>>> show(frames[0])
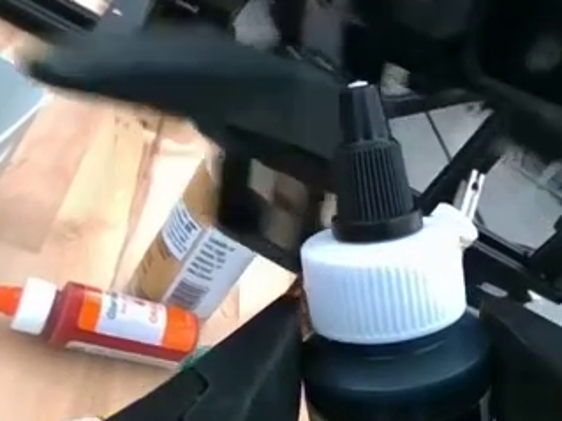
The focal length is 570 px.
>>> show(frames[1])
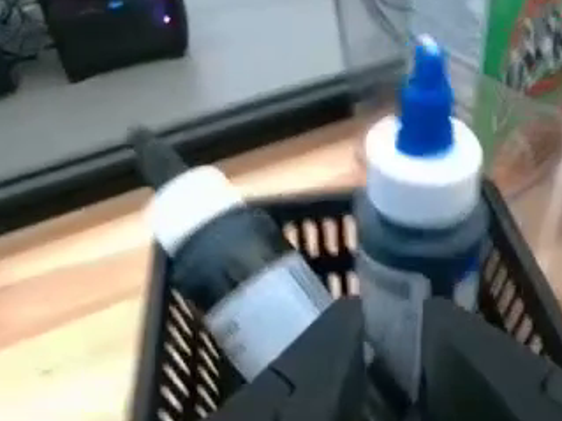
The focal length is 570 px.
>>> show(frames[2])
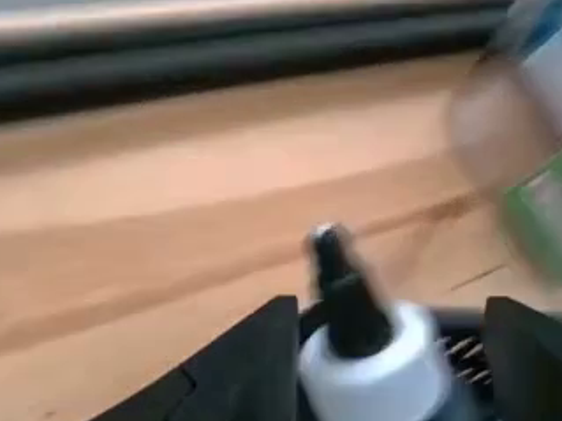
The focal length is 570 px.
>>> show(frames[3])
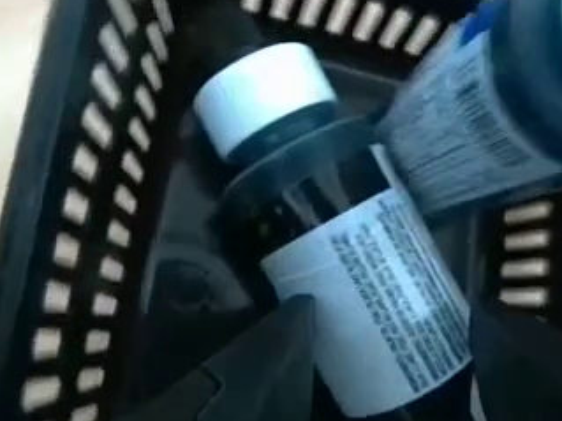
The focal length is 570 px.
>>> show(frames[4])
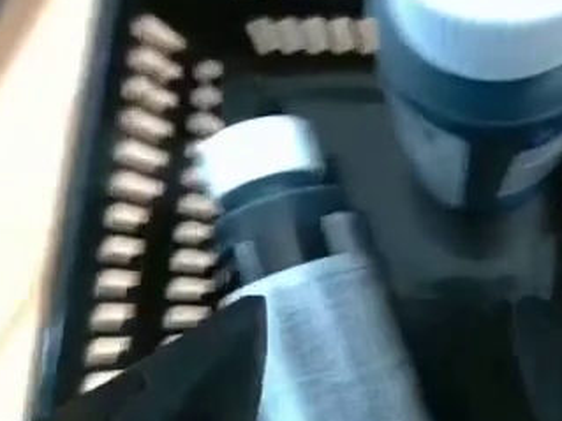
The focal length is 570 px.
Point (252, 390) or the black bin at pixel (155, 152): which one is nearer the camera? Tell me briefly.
That would be point (252, 390).
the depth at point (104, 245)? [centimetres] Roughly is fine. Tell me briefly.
Depth: 12cm.
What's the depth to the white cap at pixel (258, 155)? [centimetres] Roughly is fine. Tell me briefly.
Somewhere near 12cm.
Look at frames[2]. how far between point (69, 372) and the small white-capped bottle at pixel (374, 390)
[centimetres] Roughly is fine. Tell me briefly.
It's about 9cm.
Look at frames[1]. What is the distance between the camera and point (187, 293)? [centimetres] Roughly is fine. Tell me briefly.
Around 15cm.
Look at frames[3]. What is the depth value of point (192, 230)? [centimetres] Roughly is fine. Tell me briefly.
Somewhere near 13cm.
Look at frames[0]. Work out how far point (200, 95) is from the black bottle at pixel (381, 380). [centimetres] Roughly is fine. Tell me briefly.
6cm or so.
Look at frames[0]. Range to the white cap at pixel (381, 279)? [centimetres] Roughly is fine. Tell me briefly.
The depth is 8cm.
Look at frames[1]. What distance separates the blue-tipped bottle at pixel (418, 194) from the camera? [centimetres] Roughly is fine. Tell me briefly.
The blue-tipped bottle at pixel (418, 194) sits about 13cm away.
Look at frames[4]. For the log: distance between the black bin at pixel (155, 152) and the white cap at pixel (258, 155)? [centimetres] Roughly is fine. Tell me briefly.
Close to 3cm.
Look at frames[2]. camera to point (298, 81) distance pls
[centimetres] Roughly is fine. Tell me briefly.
22cm from the camera.
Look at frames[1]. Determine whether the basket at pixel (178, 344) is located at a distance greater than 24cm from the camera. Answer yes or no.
No.
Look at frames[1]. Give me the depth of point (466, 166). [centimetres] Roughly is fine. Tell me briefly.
Somewhere near 13cm.
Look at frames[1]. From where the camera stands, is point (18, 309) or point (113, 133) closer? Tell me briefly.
Point (18, 309).
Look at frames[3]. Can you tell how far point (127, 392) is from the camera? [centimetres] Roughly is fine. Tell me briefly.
12cm, roughly.
